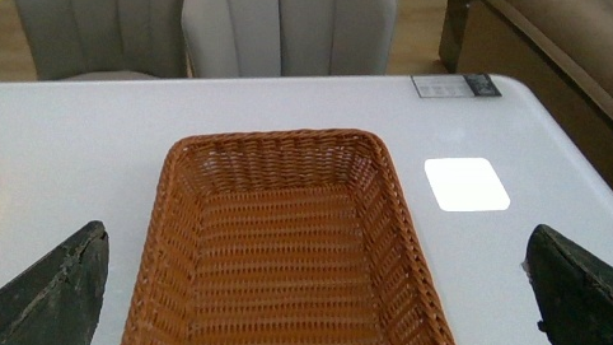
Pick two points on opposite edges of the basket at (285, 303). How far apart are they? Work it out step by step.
True span ≈ 23.8 cm
Edge pixels: (137, 276), (430, 276)
Span in pixels = 430 - 137 = 293 px
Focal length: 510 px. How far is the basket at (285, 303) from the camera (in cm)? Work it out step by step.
Depth = focal length · true span / span in pixels = 510 · 23.8 / 293 = 41.4 cm
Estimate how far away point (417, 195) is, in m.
0.599
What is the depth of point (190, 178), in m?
0.561
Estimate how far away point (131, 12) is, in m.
1.362
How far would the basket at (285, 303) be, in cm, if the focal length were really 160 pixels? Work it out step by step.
Depth = focal length · true span / span in pixels = 160 · 23.8 / 293 = 13.0 cm
